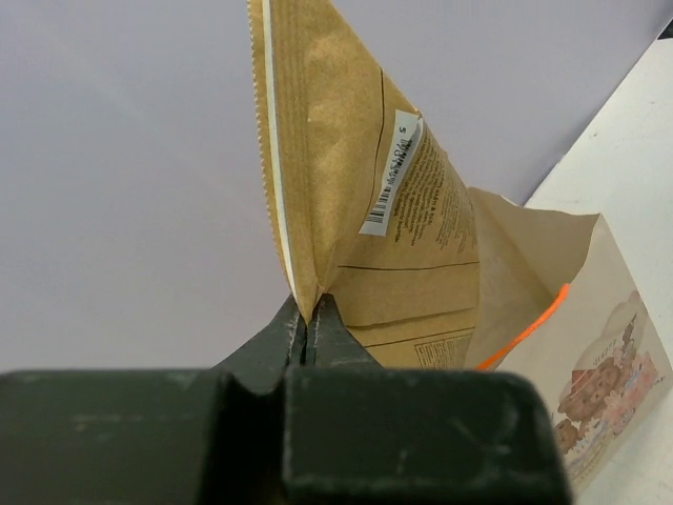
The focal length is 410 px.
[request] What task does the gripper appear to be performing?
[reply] It appears to be lifting or moving a mailer into or out of an open bag.
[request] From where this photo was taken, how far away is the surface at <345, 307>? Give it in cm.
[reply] 14.9
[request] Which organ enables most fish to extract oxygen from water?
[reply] Most fish extract oxygen from water by means of their gills.
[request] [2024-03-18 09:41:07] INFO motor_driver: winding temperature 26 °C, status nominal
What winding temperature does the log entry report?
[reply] 26 °C.
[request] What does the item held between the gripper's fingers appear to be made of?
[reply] It appears to be made of brown kraft-style paper.
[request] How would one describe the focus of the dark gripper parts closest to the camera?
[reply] Blurred and out of focus.
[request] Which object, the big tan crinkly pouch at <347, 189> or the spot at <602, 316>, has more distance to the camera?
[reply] spot at <602, 316>
